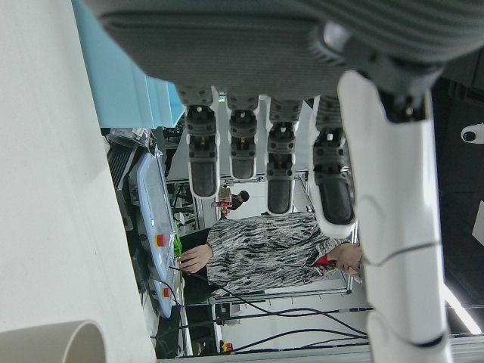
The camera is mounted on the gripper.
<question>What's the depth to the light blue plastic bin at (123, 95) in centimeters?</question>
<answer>Roughly 55 centimeters</answer>
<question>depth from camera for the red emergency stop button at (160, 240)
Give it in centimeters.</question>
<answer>Roughly 82 centimeters</answer>
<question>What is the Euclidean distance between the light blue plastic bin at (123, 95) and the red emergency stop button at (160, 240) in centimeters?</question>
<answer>Roughly 38 centimeters</answer>
